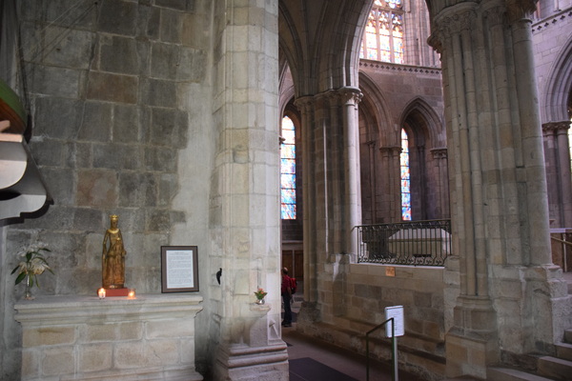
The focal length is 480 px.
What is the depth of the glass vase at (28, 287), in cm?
480.9
